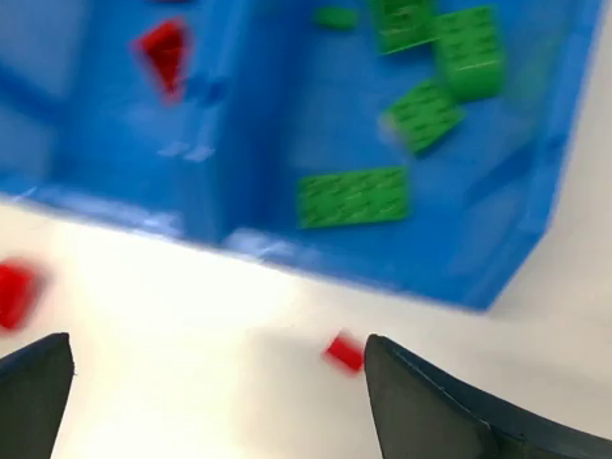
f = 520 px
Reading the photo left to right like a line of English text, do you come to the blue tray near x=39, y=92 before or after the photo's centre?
before
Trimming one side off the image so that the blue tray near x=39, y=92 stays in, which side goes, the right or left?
right
